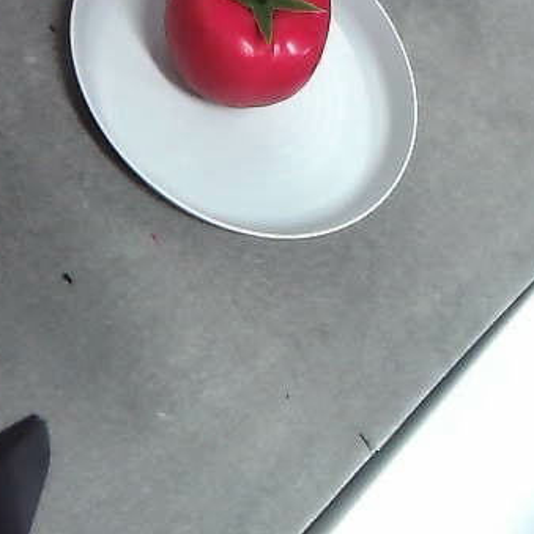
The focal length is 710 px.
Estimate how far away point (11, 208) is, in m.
0.31
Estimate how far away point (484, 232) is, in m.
0.42
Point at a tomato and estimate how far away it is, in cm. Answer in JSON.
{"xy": [249, 2], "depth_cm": 31.0}
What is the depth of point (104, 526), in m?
0.29
